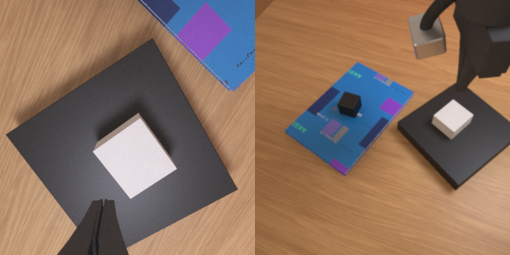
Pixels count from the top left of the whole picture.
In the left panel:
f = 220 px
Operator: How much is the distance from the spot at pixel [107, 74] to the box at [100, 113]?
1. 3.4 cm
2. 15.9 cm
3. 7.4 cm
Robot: 1.
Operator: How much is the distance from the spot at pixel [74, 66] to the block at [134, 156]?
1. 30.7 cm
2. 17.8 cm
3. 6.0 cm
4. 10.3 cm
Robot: 4.
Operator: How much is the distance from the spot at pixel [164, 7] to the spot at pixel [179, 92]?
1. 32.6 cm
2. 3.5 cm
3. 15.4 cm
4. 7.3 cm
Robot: 4.
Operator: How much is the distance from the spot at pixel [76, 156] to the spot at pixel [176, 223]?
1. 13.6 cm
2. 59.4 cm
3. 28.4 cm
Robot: 1.
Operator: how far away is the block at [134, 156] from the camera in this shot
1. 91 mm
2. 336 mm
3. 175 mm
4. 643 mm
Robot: 3.
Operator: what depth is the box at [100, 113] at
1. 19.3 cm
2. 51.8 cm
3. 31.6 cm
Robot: 1.
